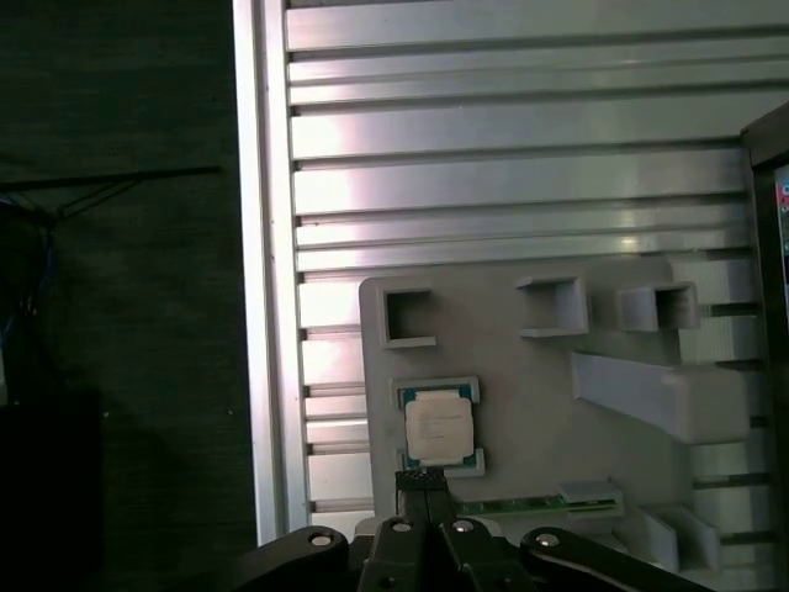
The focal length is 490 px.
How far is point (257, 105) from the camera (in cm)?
34.8
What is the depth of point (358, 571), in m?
0.110
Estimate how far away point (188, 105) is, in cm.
121.2
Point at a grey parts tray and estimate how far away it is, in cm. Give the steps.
Pixel: (506, 326)
Edge pixels: (527, 263), (535, 495)
Size in the image = sqrt((535 - 527)^2 + (495 - 263)^2) = 232 px
Physical size: about 15.8 cm
Depth = focal length * physical size / size in the image = 490 * 15.8 / 232 = 33.4 cm
